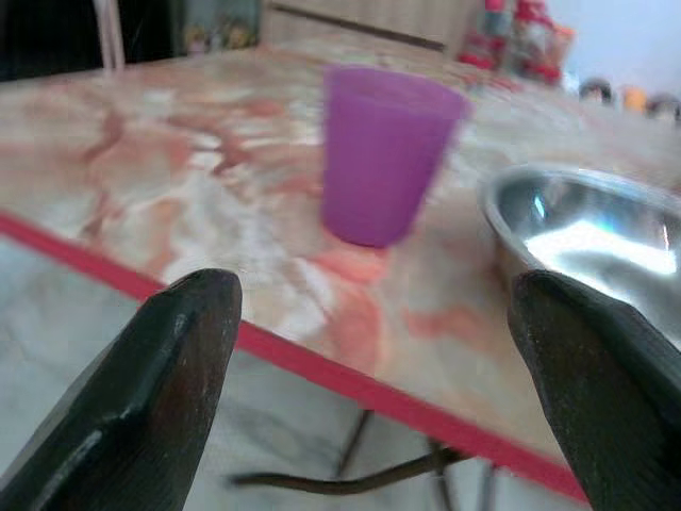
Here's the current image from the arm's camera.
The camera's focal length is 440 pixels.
[request] What's the camera depth reading for the spot at pixel (520, 261)? Say it as you would aloud.
[reply] nineteen centimetres
[request] Camera distance of the cup at (386, 153)? Say it as you would aloud.
[reply] twenty-one centimetres
[request] For this image, is the spot at pixel (297, 323) less than 12 centimetres away from the camera?
[reply] nope
[request] What's the camera depth reading for the spot at pixel (628, 205)? Say it as you would aloud.
[reply] twenty-six centimetres
[request] What's the range from the camera to the spot at pixel (369, 388)? Say it as you would aloud.
[reply] seventeen centimetres
[request] distance camera the spot at pixel (296, 264)
Say it as you would aloud.
[reply] twenty-two centimetres
[request] Is the spot at pixel (249, 228) further back in the scene than the spot at pixel (219, 84)?
[reply] nope
